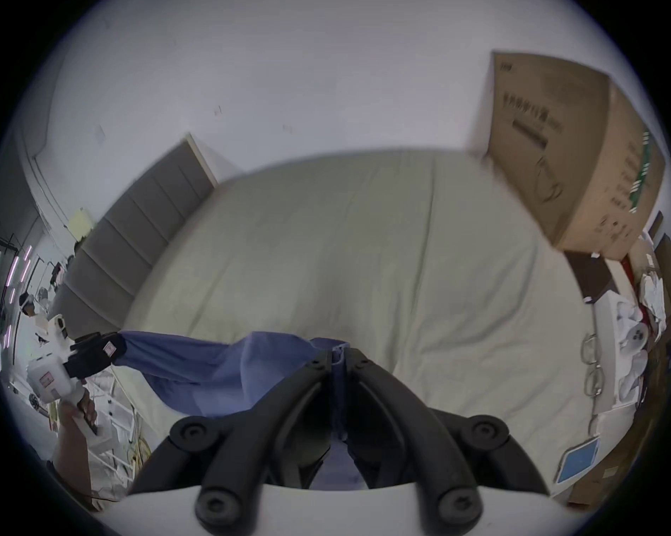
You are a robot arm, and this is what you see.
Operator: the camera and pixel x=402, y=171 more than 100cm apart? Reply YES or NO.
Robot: NO
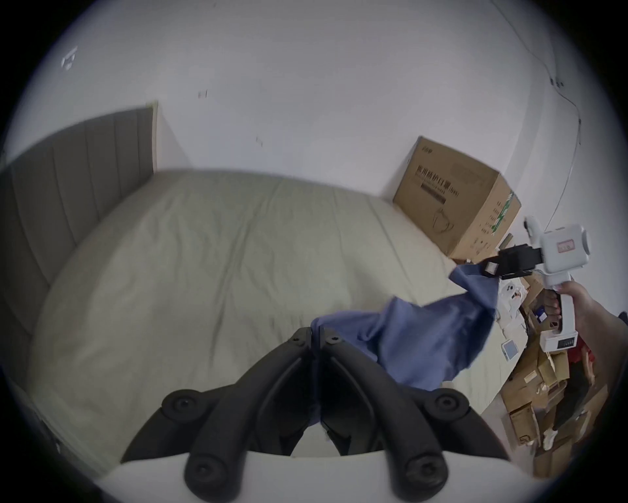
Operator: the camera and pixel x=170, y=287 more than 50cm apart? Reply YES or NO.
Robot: NO
